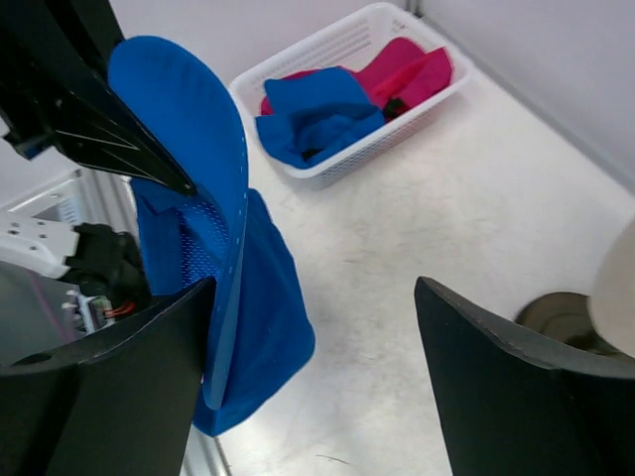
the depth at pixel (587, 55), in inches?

22.4

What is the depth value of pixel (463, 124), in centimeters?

68.6

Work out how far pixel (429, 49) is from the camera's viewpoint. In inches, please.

25.9

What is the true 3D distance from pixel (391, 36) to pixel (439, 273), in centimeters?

46.0

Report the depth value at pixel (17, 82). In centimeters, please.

19.2

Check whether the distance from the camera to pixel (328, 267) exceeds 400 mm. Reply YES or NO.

YES

